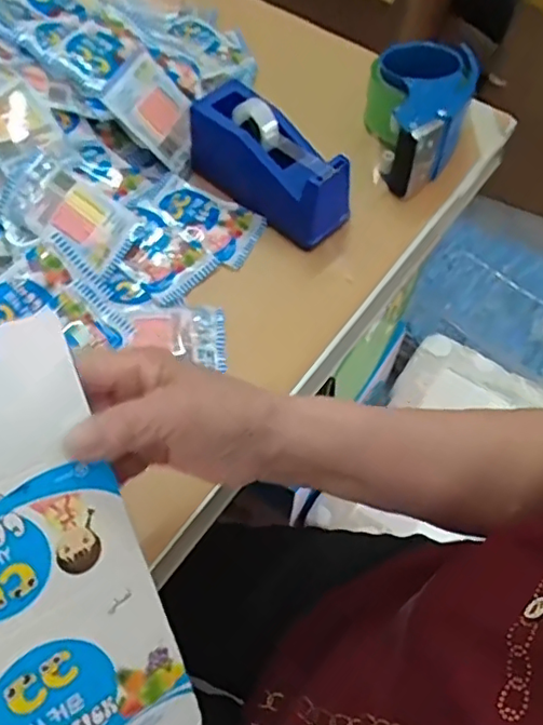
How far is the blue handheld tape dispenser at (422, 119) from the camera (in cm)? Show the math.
Edge pixels: (407, 42), (407, 198)
Physical size ≈ 14.6 cm
Size in the image = 198 - 42 = 156 px
Focal length ≈ 620 px
Distance = focal length * physical size / size in the image = 620 * 14.6 / 156 = 58.0 cm
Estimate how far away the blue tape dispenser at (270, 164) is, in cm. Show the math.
Edge pixels: (191, 105), (347, 219)
Physical size ≈ 16.8 cm
Size in the image = sqrt((347 - 191)^2 + (219 - 105)^2) = 193 px
Distance = focal length * physical size / size in the image = 620 * 16.8 / 193 = 54.0 cm
